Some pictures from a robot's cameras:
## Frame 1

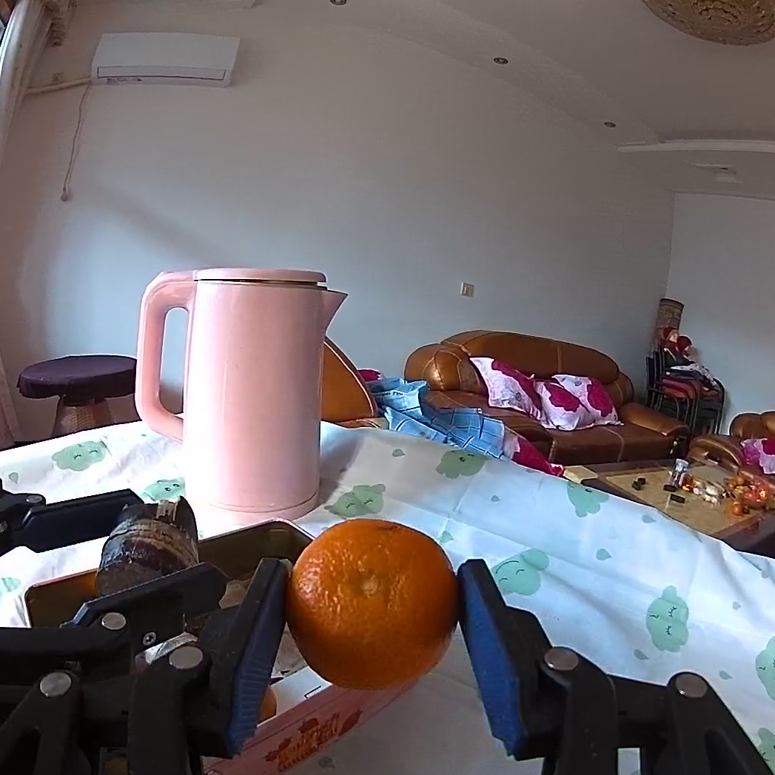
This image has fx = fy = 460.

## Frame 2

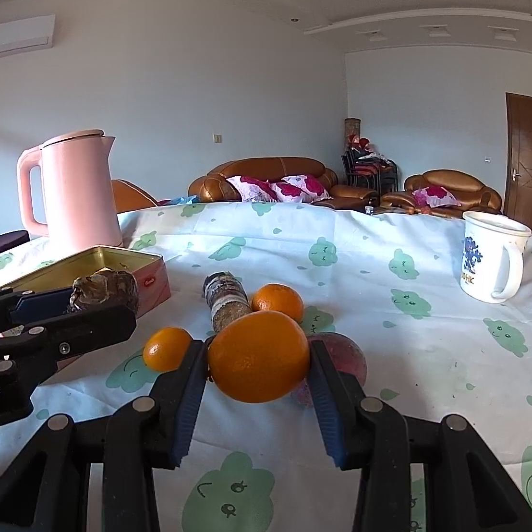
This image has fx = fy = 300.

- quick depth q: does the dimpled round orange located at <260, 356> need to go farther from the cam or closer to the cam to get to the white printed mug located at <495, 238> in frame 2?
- farther
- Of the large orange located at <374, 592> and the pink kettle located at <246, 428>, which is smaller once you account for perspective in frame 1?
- the large orange
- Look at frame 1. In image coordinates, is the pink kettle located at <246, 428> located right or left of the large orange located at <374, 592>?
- left
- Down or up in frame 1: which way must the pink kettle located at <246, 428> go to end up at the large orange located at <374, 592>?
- down
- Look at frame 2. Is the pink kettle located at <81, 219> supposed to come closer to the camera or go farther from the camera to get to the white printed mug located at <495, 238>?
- closer
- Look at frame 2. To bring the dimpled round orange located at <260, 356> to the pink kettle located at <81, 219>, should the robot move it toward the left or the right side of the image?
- left
